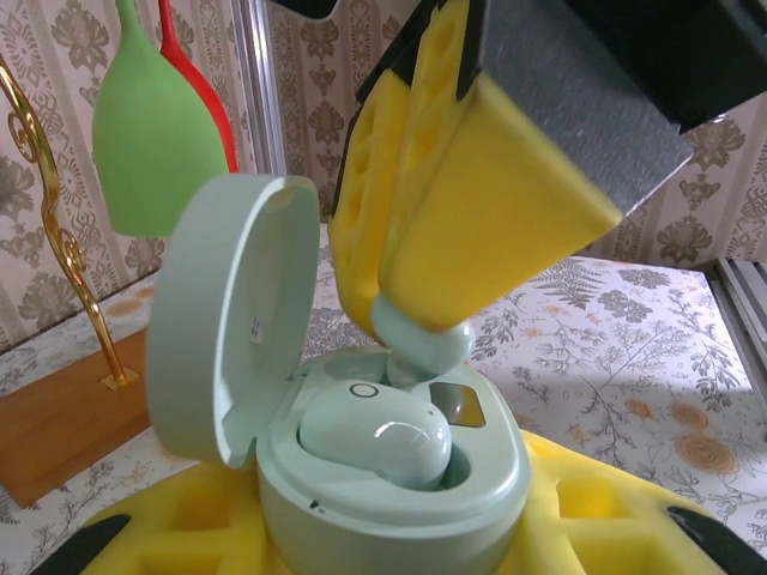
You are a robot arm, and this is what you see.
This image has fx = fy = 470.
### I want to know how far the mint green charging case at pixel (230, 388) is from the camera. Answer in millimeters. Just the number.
72

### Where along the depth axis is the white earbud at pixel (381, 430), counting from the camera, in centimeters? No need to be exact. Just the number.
6

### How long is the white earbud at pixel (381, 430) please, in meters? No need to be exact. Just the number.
0.02

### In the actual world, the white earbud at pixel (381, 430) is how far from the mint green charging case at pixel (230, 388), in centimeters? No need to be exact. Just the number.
3

